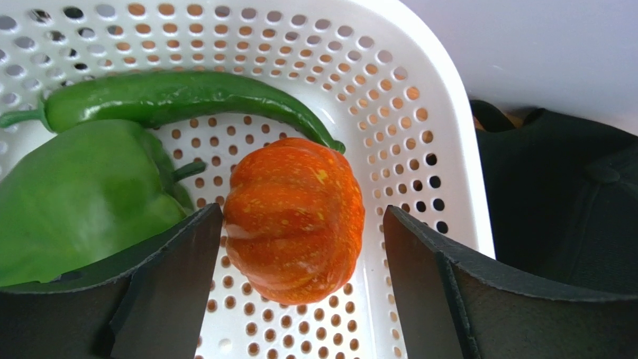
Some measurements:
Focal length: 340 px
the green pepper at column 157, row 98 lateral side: left
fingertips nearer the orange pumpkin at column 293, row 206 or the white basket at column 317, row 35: the orange pumpkin
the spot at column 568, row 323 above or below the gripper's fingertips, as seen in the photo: below
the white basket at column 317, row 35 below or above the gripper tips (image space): above
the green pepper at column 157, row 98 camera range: 7 inches
